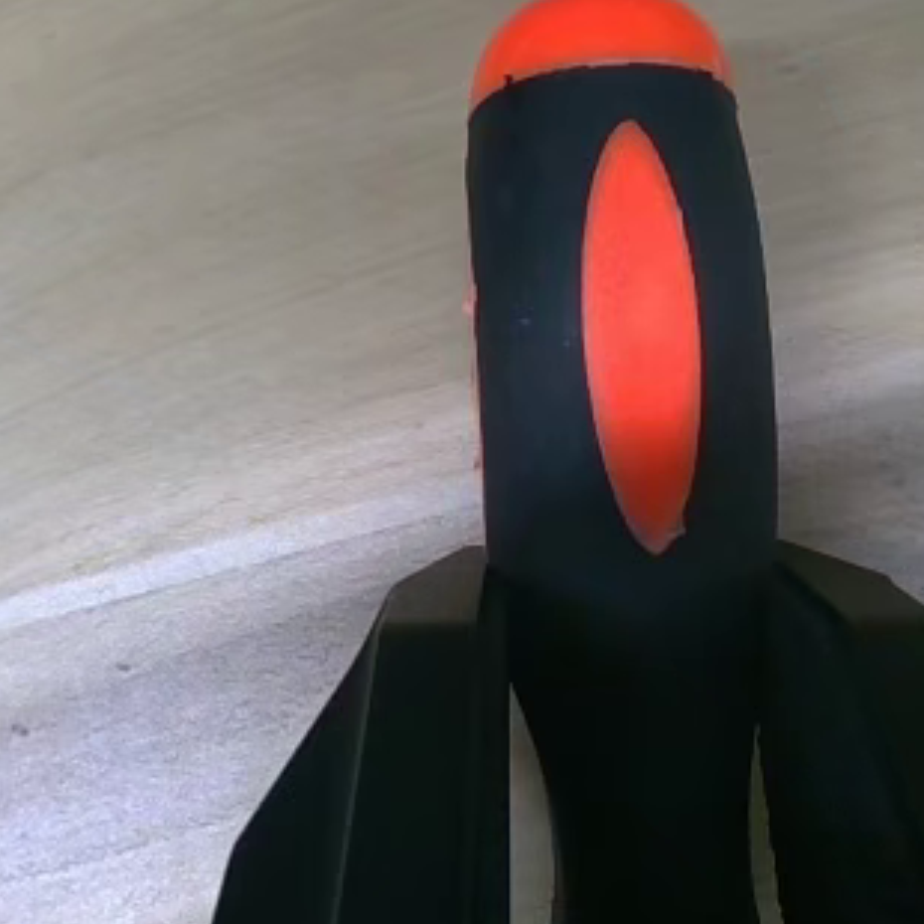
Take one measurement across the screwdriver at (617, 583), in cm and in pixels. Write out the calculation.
Actual span ≈ 2.0 cm
Opposite edges: (507, 589), (766, 575)
Span in pixels = sqrt((766 - 507)^2 + (589 - 575)^2) = 259 px
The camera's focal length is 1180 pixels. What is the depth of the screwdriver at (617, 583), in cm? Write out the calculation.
Depth = focal length * actual span / span in pixels = 1180 * 2.0 / 259 = 9.1 cm
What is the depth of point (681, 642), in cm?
8.7
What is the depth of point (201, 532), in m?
0.12
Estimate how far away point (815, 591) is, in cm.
8.5
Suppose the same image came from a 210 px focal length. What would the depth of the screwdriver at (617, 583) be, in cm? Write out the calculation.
Depth = focal length * actual span / span in pixels = 210 * 2.0 / 259 = 1.6 cm
